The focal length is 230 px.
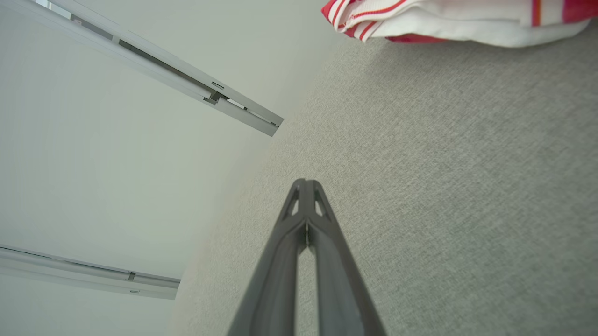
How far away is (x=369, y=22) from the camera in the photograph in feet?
0.428

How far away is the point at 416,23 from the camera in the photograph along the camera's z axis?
0.117 metres
